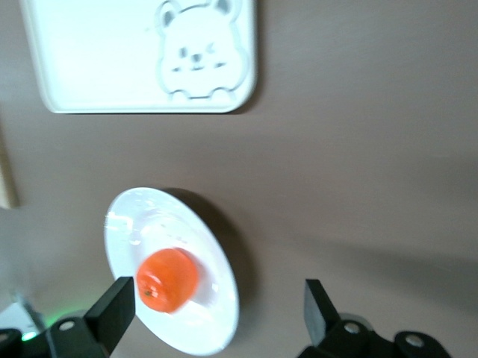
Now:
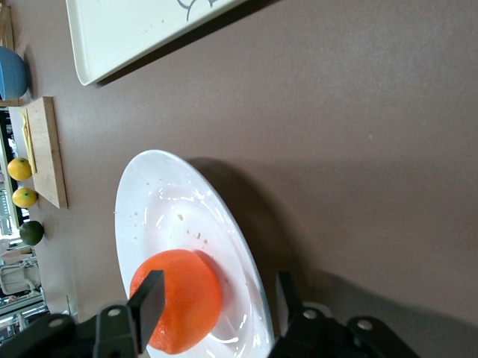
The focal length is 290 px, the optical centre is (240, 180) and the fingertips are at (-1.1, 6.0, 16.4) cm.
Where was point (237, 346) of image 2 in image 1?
[211, 303]
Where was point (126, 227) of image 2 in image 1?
[115, 234]
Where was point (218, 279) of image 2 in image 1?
[194, 265]
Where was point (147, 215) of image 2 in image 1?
[133, 225]
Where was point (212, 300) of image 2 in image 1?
[192, 278]
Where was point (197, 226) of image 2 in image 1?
[177, 231]
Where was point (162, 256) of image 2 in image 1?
[158, 255]
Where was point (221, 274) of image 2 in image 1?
[196, 262]
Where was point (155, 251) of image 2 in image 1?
[144, 250]
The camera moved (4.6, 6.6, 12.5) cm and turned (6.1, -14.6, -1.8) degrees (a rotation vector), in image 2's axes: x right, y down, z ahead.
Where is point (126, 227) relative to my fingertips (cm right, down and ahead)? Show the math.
In image 1: (115, 234)
Lens distortion: small
Without the rotation = (115, 234) rotated by (-6.1, 14.6, 1.8) degrees = (192, 259)
Disparity in x = 192 − 126 = 66 px
Pixels from centre = 192 − 240 = -48 px
Depth = (focal length × move right − pixels from centre × move ahead) ÷ disparity = (290 × 4.6 − (-48) × 12.5) ÷ 66 = (1334 − (-600)) ÷ 66 = 1934 ÷ 66 = 29.3 cm
Right of the camera = (x − centre x) × depth ÷ focal length = (126 − 240) × 29.3 ÷ 290 = -11.5 cm
Down from the camera = (y − centre y) × depth ÷ focal length = (227 − 180) × 29.3 ÷ 290 = 4.7 cm
From the fingertips = (right, down, depth) − fingertips = (-11.5, 4.7, 29.3) − (-1.1, 6.0, 16.4) = (-10.4, -1.3, 12.9) cm
Between the fingers? no
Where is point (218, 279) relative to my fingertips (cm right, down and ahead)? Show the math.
In image 1: (194, 265)
Lens distortion: small
Without the rotation = (194, 265) rotated by (-6.1, 14.6, 1.8) degrees = (265, 299)
Disparity in x = 265 − 218 = 47 px
Pixels from centre = 265 − 240 = 25 px
Depth = (focal length × move right − pixels from centre × move ahead) ÷ disparity = (290 × 4.6 − 25 × 12.5) ÷ 47 = (1334 − 312.5) ÷ 47 = 1021.5 ÷ 47 = 21.7 cm
Right of the camera = (x − centre x) × depth ÷ focal length = (218 − 240) × 21.7 ÷ 290 = -1.6 cm
Down from the camera = (y − centre y) × depth ÷ focal length = (279 − 180) × 21.7 ÷ 290 = 7.4 cm
From the fingertips = (right, down, depth) − fingertips = (-1.6, 7.4, 21.7) − (-1.1, 6.0, 16.4) = (-0.5, 1.4, 5.3) cm
Between the fingers? no
